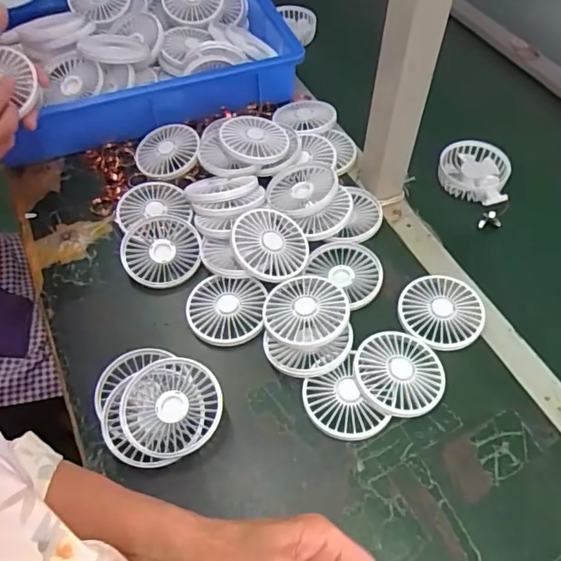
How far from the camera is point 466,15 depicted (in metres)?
0.853

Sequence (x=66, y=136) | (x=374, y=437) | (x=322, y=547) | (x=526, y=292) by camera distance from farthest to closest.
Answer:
1. (x=526, y=292)
2. (x=66, y=136)
3. (x=374, y=437)
4. (x=322, y=547)

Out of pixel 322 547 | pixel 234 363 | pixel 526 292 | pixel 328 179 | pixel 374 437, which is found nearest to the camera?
pixel 322 547

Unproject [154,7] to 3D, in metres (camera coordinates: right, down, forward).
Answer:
(-0.182, -0.398, 0.768)

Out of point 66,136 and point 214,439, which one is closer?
point 214,439

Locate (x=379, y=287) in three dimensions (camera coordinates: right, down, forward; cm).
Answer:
(10.7, 0.8, 55.0)

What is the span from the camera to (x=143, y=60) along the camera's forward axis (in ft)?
2.283

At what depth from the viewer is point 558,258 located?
2.543 feet

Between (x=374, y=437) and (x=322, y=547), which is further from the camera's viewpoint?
(x=374, y=437)

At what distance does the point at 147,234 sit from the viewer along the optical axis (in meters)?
0.596

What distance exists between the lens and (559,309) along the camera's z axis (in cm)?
81.3

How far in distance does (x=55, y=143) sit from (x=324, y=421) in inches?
19.89

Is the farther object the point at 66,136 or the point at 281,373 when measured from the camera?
the point at 66,136

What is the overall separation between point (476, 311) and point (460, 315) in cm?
1.7

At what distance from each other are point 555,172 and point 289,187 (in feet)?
1.416

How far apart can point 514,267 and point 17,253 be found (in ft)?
2.596

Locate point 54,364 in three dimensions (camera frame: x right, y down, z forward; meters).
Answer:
(-0.299, 0.113, 0.692)

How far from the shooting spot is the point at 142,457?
0.444 meters

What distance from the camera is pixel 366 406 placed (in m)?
0.472

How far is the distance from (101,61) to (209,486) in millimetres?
536

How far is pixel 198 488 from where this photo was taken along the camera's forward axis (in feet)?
1.469

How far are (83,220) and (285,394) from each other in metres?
0.338

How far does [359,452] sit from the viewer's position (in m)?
0.459
